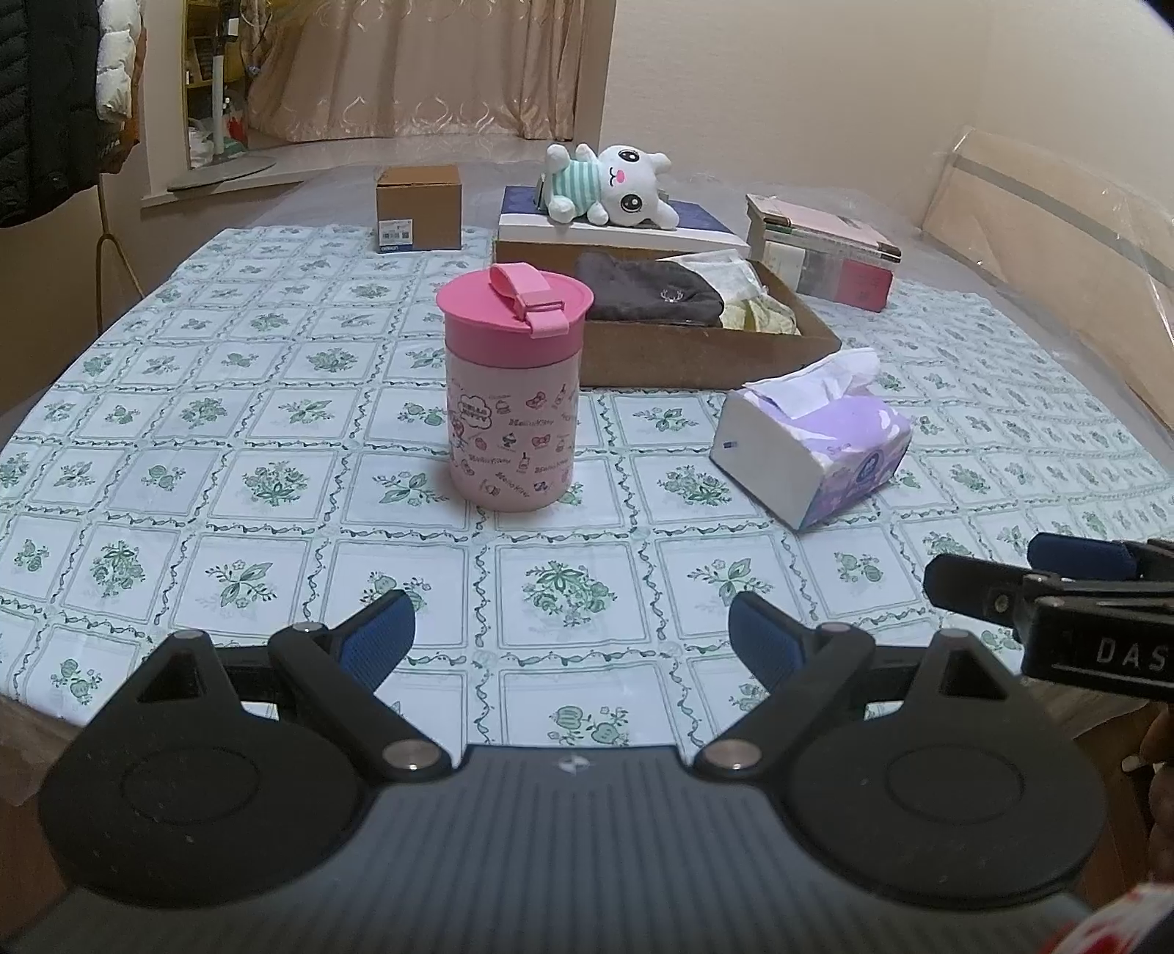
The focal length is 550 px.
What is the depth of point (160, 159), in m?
1.19
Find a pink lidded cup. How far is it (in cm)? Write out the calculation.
Pixel: (514, 397)
Opposite edges: (446, 380), (579, 395)
Size in pixels = √((579 − 446)² + (395 − 380)²) = 134 px
Physical size ≈ 7.9 cm
Depth = focal length × physical size ÷ size in pixels = 550 × 7.9 ÷ 134 = 32.4 cm
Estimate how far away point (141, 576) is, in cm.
26.1
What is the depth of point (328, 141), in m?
1.80
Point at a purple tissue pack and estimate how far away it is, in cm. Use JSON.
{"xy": [815, 441], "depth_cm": 32.5}
